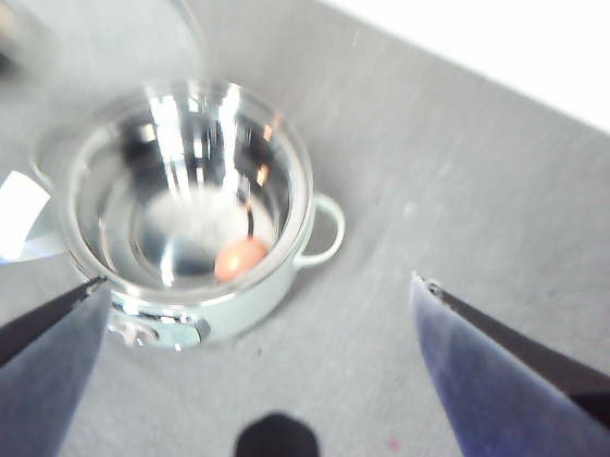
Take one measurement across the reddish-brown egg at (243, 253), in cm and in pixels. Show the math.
Actual span ≈ 5.6 cm
Edge pixels: (214, 272), (263, 242)
Span in pixels = √((263 - 214)² + (272 - 242)²) = 57 px
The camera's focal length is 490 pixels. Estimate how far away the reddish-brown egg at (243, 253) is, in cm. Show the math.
Depth = focal length · actual span / span in pixels = 490 · 5.6 / 57 = 48.1 cm
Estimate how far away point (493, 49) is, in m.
0.70
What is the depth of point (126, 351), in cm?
51.0
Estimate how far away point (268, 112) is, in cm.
48.6
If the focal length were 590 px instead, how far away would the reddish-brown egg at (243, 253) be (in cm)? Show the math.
Depth = focal length · actual span / span in pixels = 590 · 5.6 / 57 = 58.0 cm
